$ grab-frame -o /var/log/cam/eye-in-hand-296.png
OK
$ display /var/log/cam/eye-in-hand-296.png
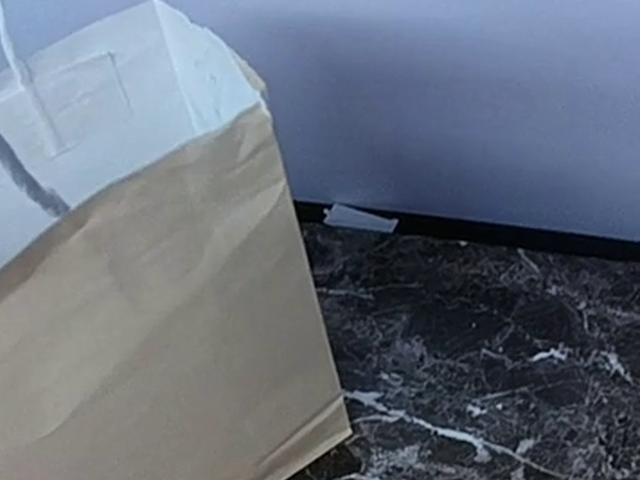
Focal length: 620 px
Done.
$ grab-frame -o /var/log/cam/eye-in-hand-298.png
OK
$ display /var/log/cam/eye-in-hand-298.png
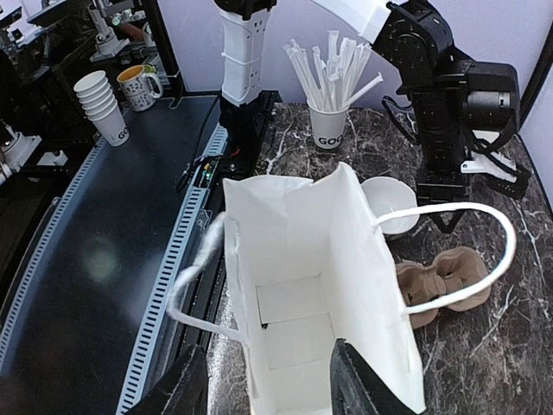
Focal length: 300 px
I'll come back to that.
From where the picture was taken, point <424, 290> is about 398 millimeters away.
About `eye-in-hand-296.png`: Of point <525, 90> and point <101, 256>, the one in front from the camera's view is point <101, 256>.
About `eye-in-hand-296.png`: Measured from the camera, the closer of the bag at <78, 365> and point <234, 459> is the bag at <78, 365>.
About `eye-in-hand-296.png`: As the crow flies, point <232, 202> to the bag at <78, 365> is 82 millimeters.
